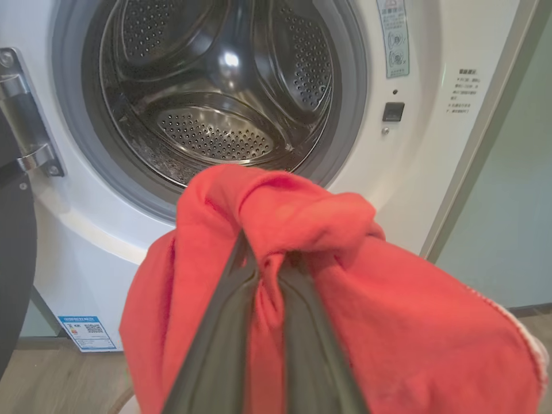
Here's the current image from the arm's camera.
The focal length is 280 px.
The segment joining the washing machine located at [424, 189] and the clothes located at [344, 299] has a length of 33 cm.
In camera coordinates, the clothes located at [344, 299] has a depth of 8 cm.
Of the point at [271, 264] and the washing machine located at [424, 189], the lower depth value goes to the point at [271, 264].
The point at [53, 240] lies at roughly 37 cm from the camera.
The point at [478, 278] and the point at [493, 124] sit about 30 cm from each other.
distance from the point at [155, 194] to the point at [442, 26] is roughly 36 cm
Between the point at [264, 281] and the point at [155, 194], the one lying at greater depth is the point at [155, 194].
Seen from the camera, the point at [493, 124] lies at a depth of 33 cm.
